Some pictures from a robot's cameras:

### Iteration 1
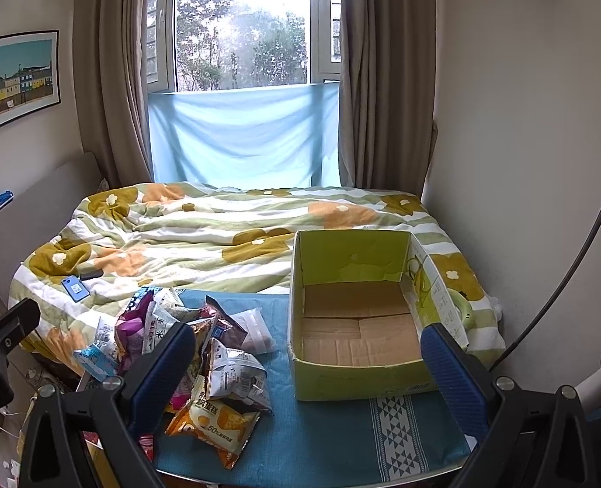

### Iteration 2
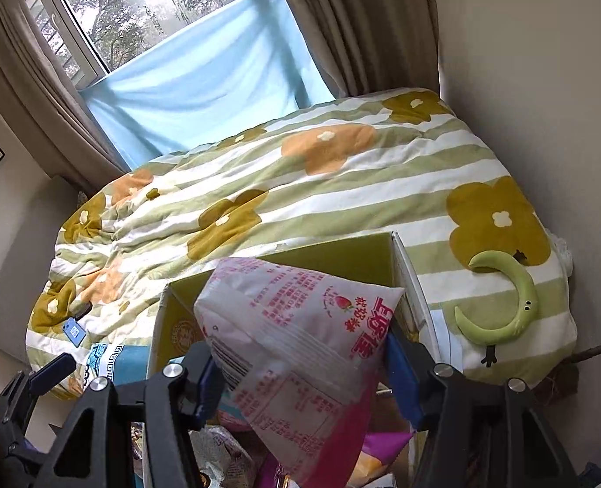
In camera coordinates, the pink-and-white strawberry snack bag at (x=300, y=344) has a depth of 0.084 metres.
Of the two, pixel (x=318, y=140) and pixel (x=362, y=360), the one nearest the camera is pixel (x=362, y=360).
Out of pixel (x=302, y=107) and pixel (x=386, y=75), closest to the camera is pixel (x=386, y=75).
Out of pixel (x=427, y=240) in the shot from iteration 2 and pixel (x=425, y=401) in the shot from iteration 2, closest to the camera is pixel (x=425, y=401) in the shot from iteration 2.
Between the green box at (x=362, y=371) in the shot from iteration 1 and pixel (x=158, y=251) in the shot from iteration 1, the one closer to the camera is the green box at (x=362, y=371) in the shot from iteration 1.
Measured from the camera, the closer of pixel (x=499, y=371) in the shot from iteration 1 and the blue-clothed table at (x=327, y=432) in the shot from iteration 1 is the blue-clothed table at (x=327, y=432) in the shot from iteration 1.
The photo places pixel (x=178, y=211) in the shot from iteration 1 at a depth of 1.177 metres.
